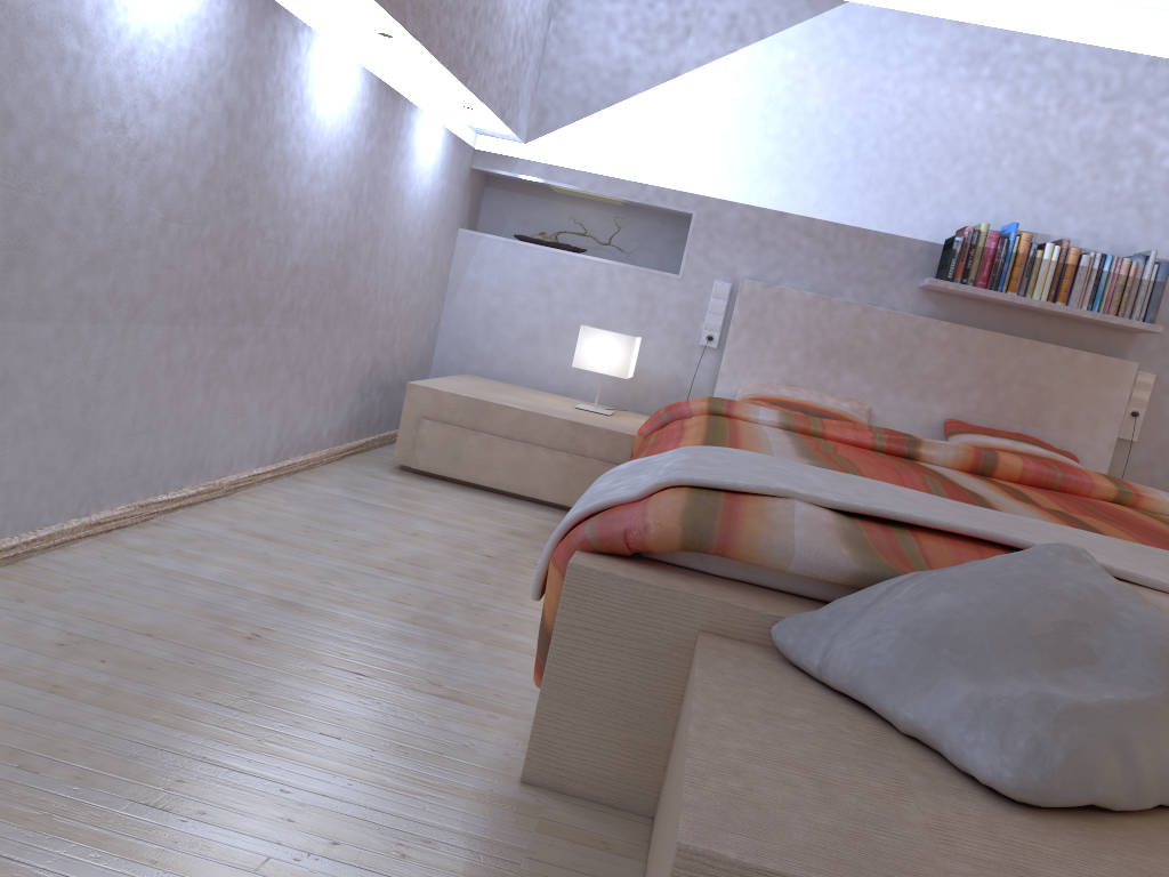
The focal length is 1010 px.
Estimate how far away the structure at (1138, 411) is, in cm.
422.9
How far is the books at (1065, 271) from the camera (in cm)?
411.8
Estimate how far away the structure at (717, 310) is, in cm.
443.6
